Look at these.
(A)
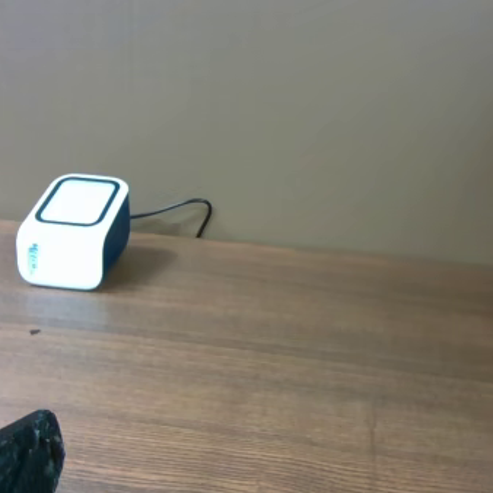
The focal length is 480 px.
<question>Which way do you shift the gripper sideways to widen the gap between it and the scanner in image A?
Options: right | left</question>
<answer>right</answer>
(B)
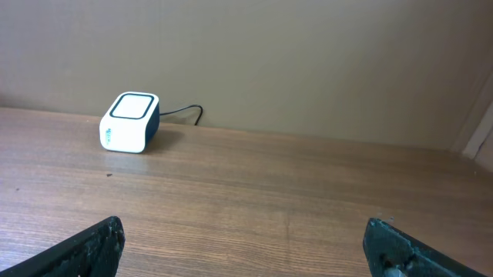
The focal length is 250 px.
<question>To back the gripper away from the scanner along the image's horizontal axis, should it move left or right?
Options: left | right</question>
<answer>right</answer>
